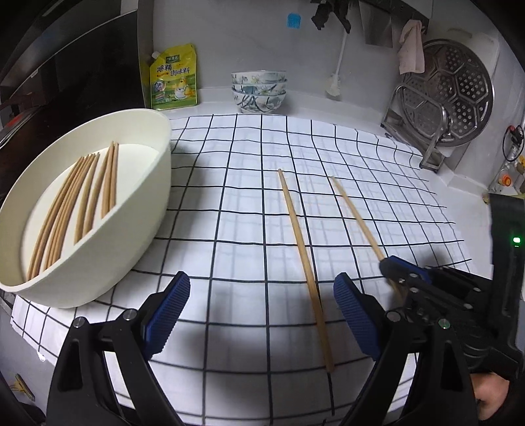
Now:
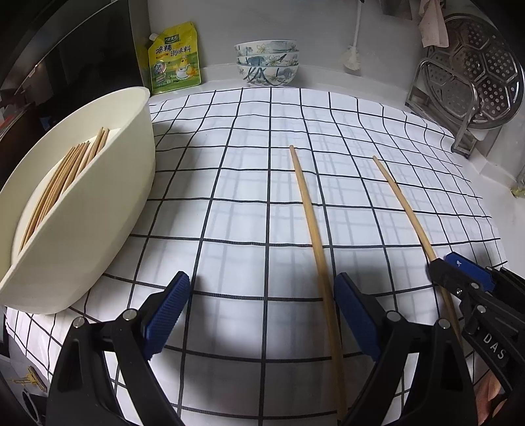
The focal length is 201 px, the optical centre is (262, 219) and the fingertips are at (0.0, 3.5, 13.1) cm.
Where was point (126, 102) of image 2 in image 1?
[140, 121]
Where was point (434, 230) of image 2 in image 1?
[394, 234]
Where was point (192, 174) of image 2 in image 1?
[201, 190]
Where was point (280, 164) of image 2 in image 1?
[271, 184]
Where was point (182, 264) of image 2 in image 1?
[203, 259]
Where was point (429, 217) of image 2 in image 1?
[391, 224]
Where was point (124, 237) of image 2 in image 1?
[151, 238]
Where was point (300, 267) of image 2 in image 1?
[289, 260]
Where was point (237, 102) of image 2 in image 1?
[232, 127]
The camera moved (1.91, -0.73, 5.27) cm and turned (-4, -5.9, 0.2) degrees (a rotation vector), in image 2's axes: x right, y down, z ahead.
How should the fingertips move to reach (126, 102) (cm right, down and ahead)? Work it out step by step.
Same point in image 1: (140, 121)
Lens distortion: too large to triangulate
Depth: about 18.1 cm
Right of the camera: about -17.5 cm
Down from the camera: about -15.1 cm
Offset = (right, down, depth) - fingertips = (-17.5, -15.1, 18.1) - (0.0, 3.5, 13.1) = (-17.5, -18.6, 5.0) cm
If I closed now, would that point be between the fingertips? no
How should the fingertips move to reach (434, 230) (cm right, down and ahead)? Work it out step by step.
Same point in image 1: (394, 234)
Lens distortion: noticeable, but triangulation still works here
Without the rotation = (394, 234) rotated by (4, 5.9, -0.2) degrees = (425, 220)
Parallax in y = 220 - 230 = -10 px
Pixels from centre = 220 - 219 = 1 px
Depth = (focal length * move down - pixels from centre * move ahead) / parallax = (201 * (-0.73) - 1 * 5.27) / (-10) = (-146.73 - 5.27) / (-10) = -152 / (-10) = 15.2 cm
Right of the camera: about 17.9 cm
Down from the camera: about 1.2 cm
Offset = (right, down, depth) - fingertips = (17.9, 1.2, 15.2) - (0.0, 3.5, 13.1) = (17.9, -2.3, 2.1) cm
If I closed now, would that point be between the fingertips? no
